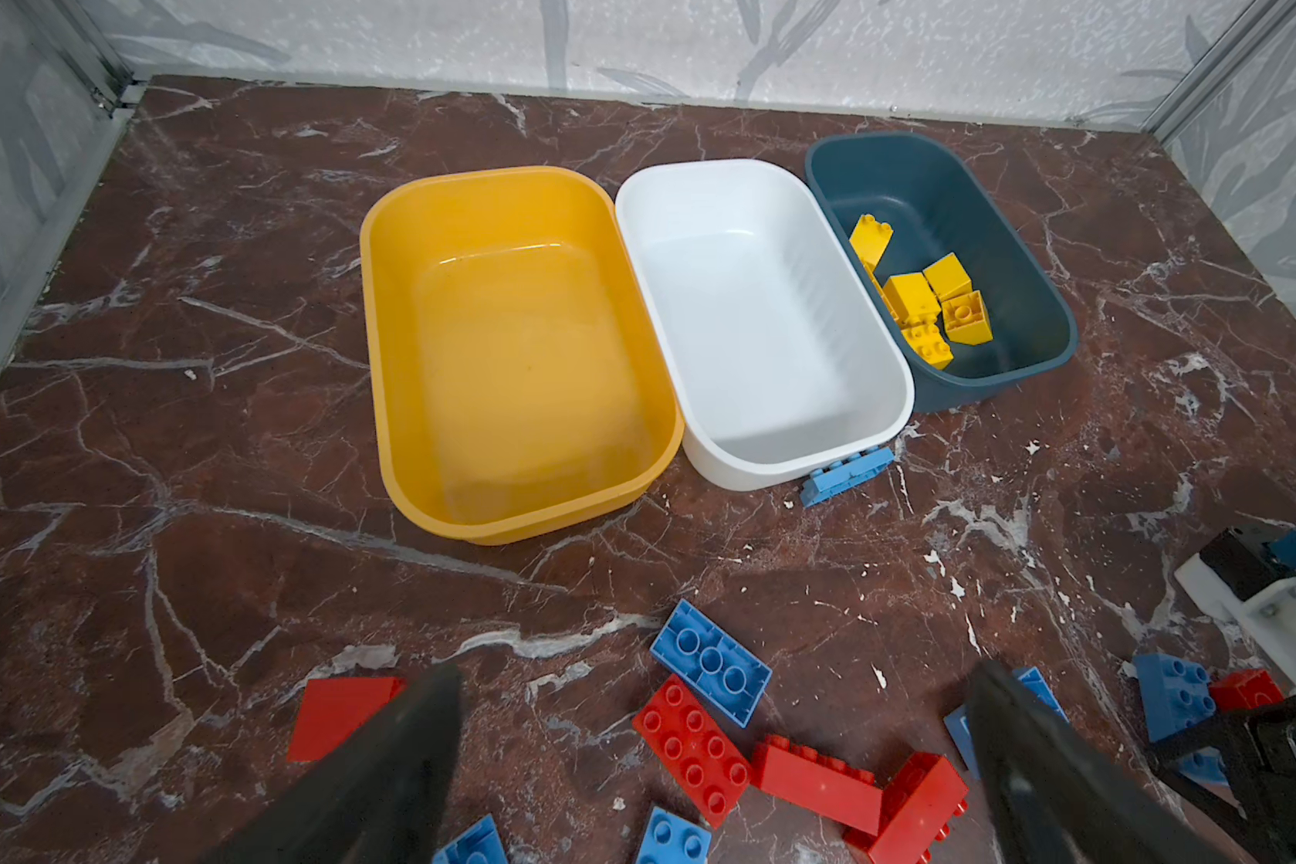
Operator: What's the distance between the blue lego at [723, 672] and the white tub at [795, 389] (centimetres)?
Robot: 19.6
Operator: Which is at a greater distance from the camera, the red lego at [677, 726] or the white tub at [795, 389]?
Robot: white tub
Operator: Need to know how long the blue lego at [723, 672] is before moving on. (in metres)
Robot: 0.064
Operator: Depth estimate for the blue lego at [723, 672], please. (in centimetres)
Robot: 30.0
